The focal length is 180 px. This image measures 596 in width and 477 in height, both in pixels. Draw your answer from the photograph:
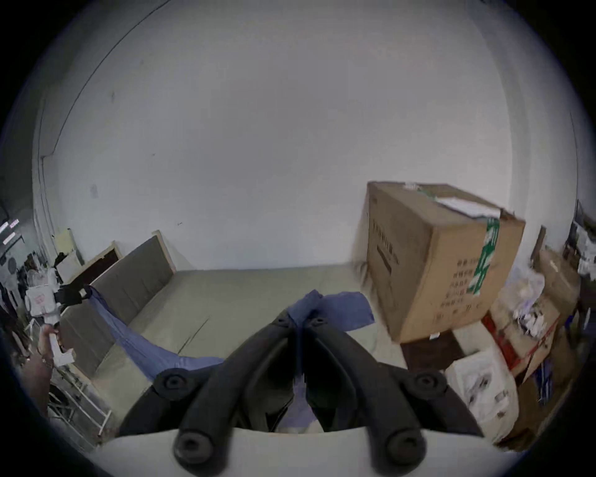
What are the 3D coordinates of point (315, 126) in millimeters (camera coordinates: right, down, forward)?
(88, -562, 771)

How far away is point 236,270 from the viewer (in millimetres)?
1206

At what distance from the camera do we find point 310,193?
933 millimetres

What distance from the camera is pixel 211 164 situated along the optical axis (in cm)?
90.3

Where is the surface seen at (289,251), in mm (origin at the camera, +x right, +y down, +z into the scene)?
(-53, 80, 1107)

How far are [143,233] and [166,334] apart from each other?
102.2cm

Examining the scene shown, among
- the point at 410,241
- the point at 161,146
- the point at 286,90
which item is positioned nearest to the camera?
the point at 410,241

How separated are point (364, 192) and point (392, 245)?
37.3cm

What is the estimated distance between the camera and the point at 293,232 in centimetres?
104.7

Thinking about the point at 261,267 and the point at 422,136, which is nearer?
the point at 422,136

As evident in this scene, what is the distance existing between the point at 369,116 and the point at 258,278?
3.719ft

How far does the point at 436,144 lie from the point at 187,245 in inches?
70.87

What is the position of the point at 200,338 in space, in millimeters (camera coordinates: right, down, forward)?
(-468, 477, 673)

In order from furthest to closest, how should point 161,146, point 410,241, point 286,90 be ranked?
point 161,146, point 286,90, point 410,241

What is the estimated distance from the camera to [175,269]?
4.162 feet

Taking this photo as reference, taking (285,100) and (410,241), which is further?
(285,100)

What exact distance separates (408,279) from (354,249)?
554 millimetres

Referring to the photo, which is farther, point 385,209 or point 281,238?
point 281,238

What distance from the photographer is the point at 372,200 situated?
34.59 inches

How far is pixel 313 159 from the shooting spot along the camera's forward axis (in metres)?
0.850

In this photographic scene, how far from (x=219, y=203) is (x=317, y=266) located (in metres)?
0.736

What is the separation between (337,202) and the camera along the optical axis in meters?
0.941

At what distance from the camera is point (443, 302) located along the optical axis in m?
0.442
